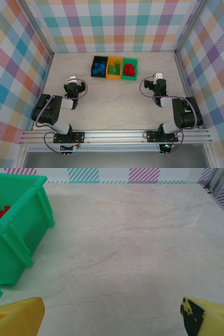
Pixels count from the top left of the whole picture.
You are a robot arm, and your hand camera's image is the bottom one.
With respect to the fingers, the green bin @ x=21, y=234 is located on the left.
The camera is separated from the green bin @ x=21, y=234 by 18 cm.
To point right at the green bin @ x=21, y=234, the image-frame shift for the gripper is up.
